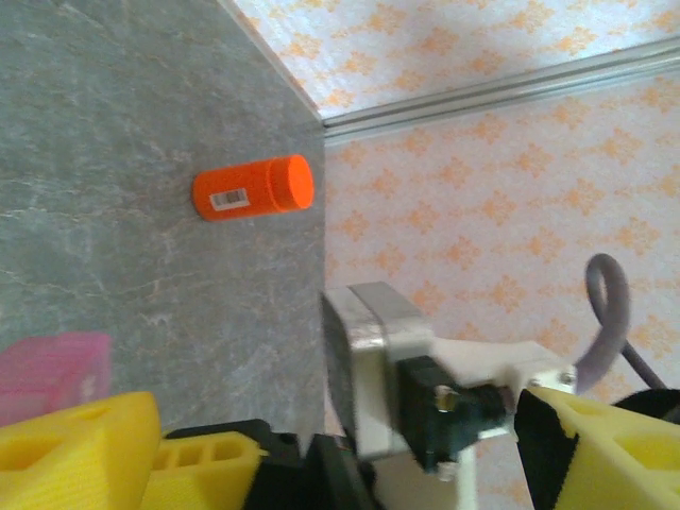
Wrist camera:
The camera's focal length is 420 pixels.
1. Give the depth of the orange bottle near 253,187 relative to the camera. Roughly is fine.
The range from the camera to the orange bottle near 253,187 is 0.38 m.
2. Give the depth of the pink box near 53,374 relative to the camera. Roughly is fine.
The range from the camera to the pink box near 53,374 is 0.09 m.
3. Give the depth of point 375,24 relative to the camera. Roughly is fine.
The range from the camera to point 375,24 is 0.58 m.
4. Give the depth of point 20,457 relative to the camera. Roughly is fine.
The range from the camera to point 20,457 is 0.07 m.
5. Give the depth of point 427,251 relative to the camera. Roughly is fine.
The range from the camera to point 427,251 is 0.71 m.
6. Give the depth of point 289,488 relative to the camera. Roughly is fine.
The range from the camera to point 289,488 is 0.14 m.
